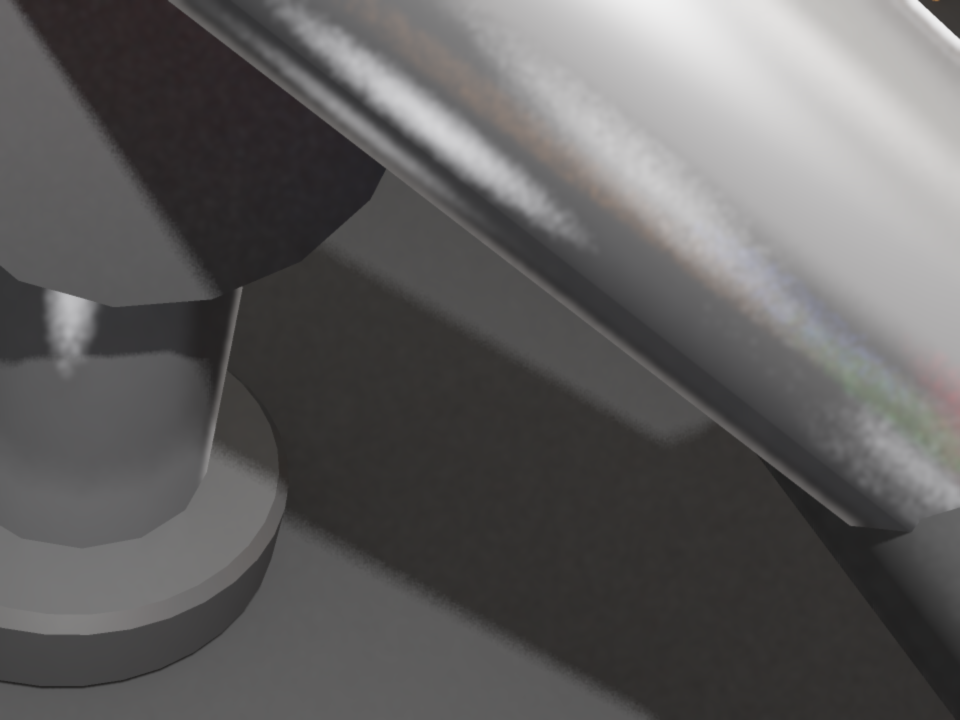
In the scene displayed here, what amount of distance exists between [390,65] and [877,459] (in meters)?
0.102

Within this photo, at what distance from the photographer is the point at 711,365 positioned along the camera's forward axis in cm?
19.1

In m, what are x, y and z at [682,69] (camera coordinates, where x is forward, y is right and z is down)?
(0.164, 0.029, -0.041)

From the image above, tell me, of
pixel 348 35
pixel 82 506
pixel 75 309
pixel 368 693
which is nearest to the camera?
pixel 348 35

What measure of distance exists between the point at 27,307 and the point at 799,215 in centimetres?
19.3

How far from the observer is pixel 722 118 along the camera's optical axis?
166mm

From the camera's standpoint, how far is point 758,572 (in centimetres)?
46.5

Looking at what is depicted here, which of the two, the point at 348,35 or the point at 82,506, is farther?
the point at 82,506

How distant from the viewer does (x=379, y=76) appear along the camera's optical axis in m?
0.172

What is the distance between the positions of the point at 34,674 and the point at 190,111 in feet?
0.623

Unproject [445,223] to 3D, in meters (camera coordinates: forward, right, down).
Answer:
(0.582, -0.017, -0.069)

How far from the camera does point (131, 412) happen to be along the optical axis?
31.2 centimetres

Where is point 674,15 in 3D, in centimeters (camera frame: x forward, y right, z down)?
(16.3, 2.7, -4.8)

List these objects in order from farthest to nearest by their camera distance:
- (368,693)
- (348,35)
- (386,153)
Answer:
(368,693) → (386,153) → (348,35)

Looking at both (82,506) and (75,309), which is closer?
(75,309)

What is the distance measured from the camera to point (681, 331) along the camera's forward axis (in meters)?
0.188

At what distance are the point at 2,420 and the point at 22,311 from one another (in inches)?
1.70

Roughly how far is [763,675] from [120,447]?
0.249 metres

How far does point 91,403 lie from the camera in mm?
304

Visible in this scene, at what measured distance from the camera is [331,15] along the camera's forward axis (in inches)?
6.56

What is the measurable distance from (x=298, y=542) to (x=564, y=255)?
253 millimetres

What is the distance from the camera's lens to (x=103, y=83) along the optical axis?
0.726 ft

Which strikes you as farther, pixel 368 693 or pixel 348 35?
pixel 368 693
